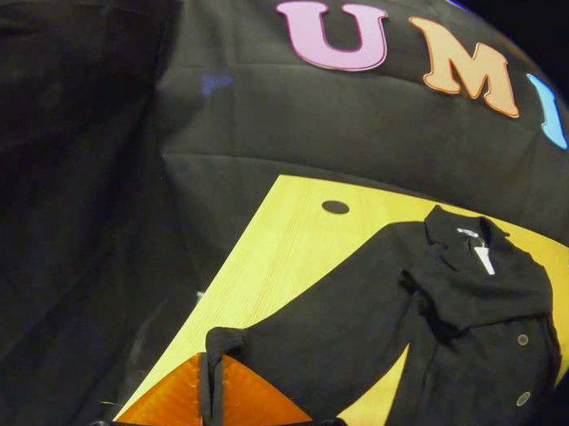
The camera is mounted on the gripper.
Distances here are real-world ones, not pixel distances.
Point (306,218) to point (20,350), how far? 62.0 cm.
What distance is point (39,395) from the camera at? 21.6 cm.
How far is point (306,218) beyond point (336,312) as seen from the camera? 19.0 cm.
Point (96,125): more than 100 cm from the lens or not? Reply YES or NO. NO.
